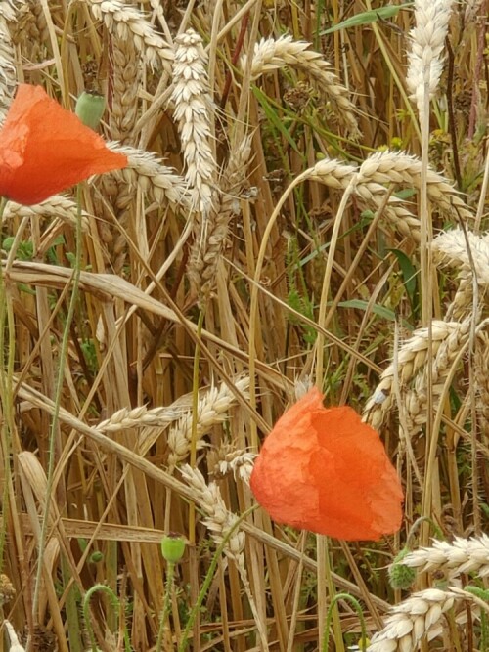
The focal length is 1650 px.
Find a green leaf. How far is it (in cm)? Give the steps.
Position in the image: (375, 310)
Edges: (341, 301), (412, 325)
Size in the image = sqrt((412 - 341)^2 + (325 - 301)^2) = 75 px
Physical size: about 4.5 cm
Distance from the camera = focal length * physical size / size in the image = 1650 * 4.5 / 75 = 99.0 cm
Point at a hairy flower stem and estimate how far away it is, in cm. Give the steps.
Position in the image: (59, 404)
Edges: (35, 621), (79, 184)
Size in the image = sqrt((79 - 35)^2 + (621 - 184)^2) = 439 px
Physical size: about 19.9 cm
Distance from the camera = focal length * physical size / size in the image = 1650 * 19.9 / 439 = 74.8 cm
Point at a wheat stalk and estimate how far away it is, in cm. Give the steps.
Position in the image: (195, 117)
Edges: (187, 31), (204, 219)
Size in the image = sqrt((204 - 187)^2 + (219 - 31)^2) = 189 px
Physical size: about 9.3 cm
Distance from the camera = focal length * physical size / size in the image = 1650 * 9.3 / 189 = 81.2 cm
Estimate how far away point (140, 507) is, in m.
0.978
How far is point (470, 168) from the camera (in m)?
1.016
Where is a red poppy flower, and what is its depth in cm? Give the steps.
Position in the image: (327, 473)
Edges: (272, 430), (397, 528)
Size in the image = sqrt((397 - 272)^2 + (528 - 430)^2) = 159 px
Physical size: about 6.6 cm
Distance from the camera = focal length * physical size / size in the image = 1650 * 6.6 / 159 = 68.5 cm
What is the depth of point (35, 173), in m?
0.698
